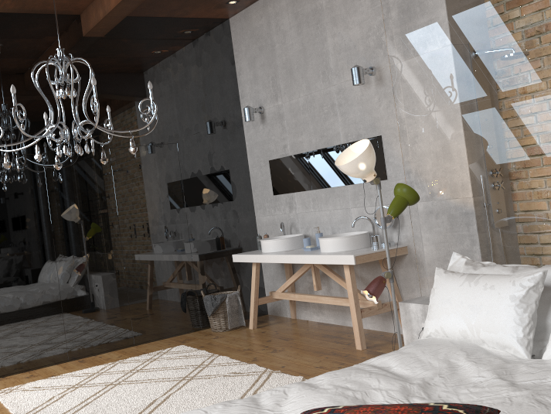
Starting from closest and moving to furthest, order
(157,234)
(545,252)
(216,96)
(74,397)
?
(545,252) → (74,397) → (157,234) → (216,96)

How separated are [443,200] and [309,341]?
219 cm

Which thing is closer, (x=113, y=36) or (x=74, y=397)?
(x=74, y=397)

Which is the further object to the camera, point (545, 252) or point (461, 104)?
point (461, 104)

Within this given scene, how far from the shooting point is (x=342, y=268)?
646cm

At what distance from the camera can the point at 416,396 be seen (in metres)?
2.96

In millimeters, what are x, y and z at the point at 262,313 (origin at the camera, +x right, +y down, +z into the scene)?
(-147, 1188, 7696)

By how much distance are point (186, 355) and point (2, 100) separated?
9.58 ft

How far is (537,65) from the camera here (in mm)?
3704

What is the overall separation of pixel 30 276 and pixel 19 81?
1845 mm

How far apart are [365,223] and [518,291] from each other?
2.79m

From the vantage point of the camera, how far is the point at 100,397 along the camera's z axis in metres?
5.06

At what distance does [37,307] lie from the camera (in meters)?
6.43

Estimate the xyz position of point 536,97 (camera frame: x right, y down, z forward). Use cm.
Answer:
(142, -59, 373)

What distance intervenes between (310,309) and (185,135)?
89.1 inches

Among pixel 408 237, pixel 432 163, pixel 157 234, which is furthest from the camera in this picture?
pixel 157 234

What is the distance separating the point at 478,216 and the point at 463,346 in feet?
3.37

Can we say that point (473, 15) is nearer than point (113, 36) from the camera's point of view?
Yes

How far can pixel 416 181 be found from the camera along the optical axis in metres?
4.60

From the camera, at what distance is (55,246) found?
6538mm

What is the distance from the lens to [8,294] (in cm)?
630

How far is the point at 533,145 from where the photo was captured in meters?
3.79

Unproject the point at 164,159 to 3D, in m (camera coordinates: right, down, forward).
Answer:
(-1.17, -0.50, 7.18)
